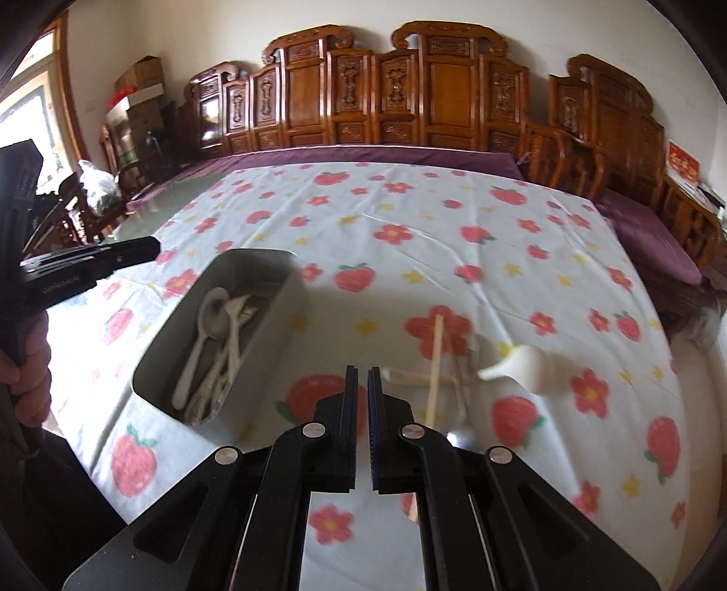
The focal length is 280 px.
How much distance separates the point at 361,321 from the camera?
294mm

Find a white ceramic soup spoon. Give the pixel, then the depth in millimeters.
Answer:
(527, 364), 214 millimeters

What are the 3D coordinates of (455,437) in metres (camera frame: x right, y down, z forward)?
(0.075, 0.104, 0.198)

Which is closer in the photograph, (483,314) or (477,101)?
(483,314)

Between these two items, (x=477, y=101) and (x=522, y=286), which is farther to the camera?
(x=477, y=101)

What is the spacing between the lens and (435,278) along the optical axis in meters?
0.329

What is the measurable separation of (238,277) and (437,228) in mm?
294

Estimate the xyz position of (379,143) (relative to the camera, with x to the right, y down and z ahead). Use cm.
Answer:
(8.0, -75.6, 114.3)

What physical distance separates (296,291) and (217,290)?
0.111m

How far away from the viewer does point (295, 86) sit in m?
1.068

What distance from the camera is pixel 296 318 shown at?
0.296 m

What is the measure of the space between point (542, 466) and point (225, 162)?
66.38 inches

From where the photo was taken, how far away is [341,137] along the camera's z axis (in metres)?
1.180

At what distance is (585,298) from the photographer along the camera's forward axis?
284 millimetres

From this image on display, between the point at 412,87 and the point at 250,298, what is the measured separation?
46.84 inches

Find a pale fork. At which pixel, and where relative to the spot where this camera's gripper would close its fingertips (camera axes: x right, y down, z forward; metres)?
(234, 323), offset (-0.137, -0.019, 0.146)

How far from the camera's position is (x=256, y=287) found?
13.53 inches

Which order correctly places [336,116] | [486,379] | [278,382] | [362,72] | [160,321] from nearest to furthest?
1. [486,379]
2. [278,382]
3. [160,321]
4. [362,72]
5. [336,116]

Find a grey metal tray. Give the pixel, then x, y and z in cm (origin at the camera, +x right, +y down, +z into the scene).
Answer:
(273, 337), at (-8.2, 2.8, 24.8)

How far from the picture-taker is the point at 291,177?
0.614 m
